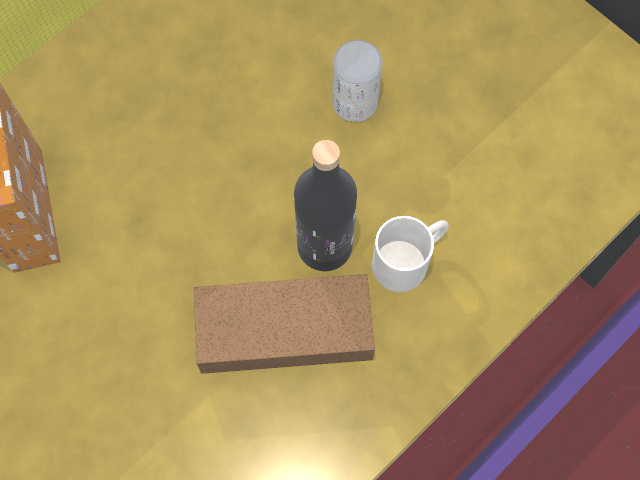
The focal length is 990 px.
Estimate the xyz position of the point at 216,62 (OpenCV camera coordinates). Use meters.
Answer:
(-0.153, -0.263, 1.462)

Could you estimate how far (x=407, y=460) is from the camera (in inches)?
80.81

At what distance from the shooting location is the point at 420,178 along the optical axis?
1.398 m

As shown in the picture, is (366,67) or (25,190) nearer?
(25,190)

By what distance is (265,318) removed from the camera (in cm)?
126.6

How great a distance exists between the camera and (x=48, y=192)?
54.59 inches

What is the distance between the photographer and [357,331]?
4.135 ft

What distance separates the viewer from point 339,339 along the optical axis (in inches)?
49.48

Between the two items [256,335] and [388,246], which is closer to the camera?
[256,335]

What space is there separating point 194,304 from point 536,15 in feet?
2.231

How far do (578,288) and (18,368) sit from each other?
1.308 m

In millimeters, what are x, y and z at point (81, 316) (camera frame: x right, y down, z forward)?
(-321, 103, 1329)

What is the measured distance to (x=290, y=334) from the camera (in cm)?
125.9

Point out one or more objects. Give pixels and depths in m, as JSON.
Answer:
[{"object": "bottle", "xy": [325, 210], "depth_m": 1.161}, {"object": "can", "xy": [356, 80], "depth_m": 1.315}]

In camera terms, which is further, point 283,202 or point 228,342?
point 283,202

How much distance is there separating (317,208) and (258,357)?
8.60 inches

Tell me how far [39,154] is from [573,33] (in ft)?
2.627

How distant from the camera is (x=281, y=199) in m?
1.387
